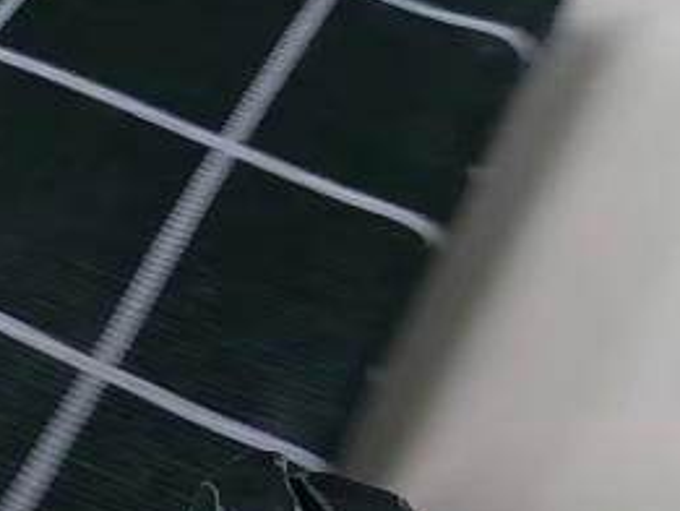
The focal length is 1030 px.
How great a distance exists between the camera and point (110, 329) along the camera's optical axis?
12.0cm

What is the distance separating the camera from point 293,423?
0.115 meters

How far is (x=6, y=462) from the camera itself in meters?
0.109

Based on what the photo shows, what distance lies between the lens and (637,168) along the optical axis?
172 millimetres

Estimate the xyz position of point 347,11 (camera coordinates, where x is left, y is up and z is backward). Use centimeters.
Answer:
(-0.1, 3.5, -15.4)

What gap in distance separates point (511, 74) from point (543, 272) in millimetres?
29

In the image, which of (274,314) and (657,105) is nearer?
(274,314)

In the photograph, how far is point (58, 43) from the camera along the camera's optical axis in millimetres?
147

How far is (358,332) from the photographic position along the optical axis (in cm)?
12.3

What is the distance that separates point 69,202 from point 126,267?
1.3 centimetres

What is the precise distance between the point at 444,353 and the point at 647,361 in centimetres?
2.8

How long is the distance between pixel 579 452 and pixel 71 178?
0.076m

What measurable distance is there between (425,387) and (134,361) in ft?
0.149

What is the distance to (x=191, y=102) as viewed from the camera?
0.142 metres

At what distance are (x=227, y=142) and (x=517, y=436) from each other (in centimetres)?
5.5

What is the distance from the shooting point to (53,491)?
0.108m

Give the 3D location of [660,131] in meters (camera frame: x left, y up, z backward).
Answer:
(-0.051, 0.019, -0.177)

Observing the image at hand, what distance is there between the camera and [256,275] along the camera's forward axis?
0.412 feet

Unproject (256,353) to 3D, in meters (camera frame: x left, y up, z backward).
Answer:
(0.010, -0.011, -0.120)
